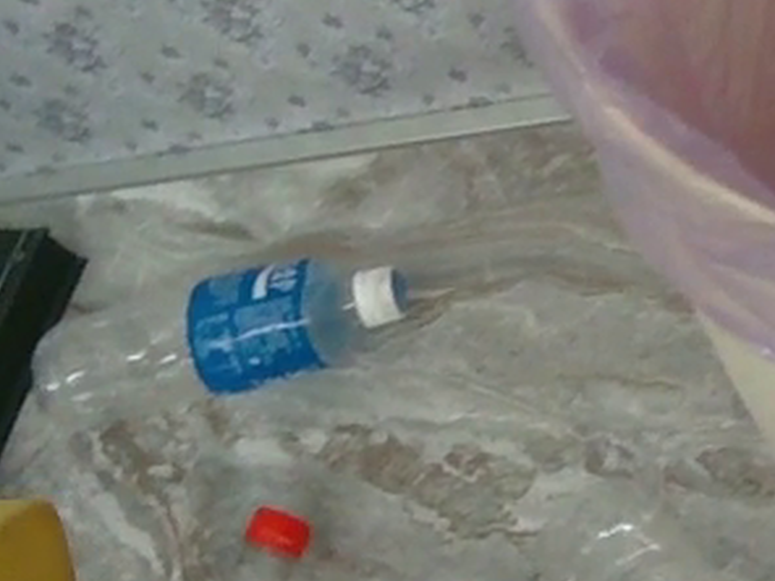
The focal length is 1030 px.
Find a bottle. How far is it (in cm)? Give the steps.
Pixel: (252, 328)
Opposite edges: (209, 277), (234, 390)
Size in the image = sqrt((234 - 209)^2 + (390 - 277)^2) = 116 px
Actual size: about 6.2 cm
Distance from the camera = focal length * actual size / size in the image = 1030 * 6.2 / 116 = 55.1 cm
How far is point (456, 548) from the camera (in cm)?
50.0
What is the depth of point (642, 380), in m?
0.523
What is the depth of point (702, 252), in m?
0.244
